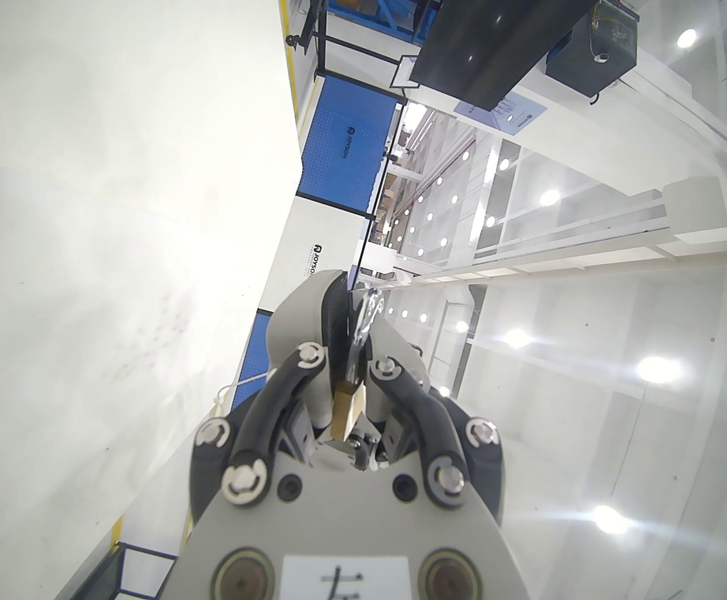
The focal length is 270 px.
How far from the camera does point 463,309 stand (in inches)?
370.19

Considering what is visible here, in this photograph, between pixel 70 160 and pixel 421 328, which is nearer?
pixel 70 160

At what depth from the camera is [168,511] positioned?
2530 mm

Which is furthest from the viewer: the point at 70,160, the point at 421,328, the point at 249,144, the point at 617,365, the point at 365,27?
the point at 421,328

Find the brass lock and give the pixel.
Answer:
(347, 413)

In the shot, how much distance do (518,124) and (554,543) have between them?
8.428 metres

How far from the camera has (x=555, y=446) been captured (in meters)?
6.062

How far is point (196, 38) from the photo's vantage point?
0.169 meters

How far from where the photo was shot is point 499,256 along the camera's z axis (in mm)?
7729

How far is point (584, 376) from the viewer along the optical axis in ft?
19.079

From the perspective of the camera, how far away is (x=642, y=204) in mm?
4660

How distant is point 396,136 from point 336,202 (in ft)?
3.444

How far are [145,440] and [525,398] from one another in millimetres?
8579

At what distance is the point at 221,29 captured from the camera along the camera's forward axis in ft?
0.623

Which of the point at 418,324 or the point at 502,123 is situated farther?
the point at 418,324

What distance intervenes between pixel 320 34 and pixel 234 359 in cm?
314.8

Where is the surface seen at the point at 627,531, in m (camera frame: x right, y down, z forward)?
(5.274, 4.443, 4.507)

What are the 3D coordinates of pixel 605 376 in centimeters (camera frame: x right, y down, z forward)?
(534.2, 160.4, 543.4)
